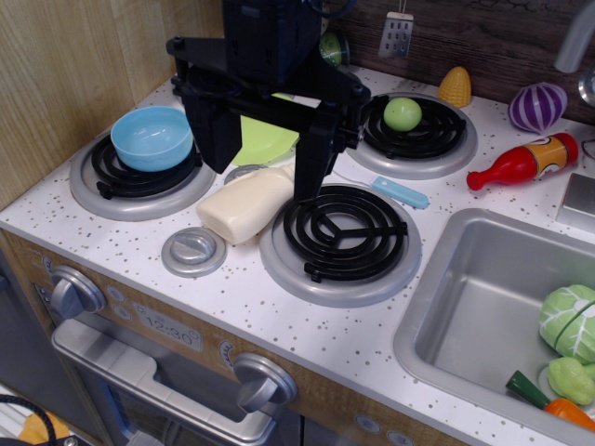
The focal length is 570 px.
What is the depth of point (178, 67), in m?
0.280
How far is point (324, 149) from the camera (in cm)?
26.1
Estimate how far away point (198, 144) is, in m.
0.298
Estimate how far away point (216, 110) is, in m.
0.288
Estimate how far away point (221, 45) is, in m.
0.272
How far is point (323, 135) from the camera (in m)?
0.257
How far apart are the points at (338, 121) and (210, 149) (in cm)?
7.5
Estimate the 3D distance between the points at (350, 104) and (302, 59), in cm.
3.5
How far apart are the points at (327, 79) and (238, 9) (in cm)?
5.1
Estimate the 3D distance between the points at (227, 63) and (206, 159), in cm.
6.5
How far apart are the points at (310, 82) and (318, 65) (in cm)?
1.3
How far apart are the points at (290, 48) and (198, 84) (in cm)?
5.6
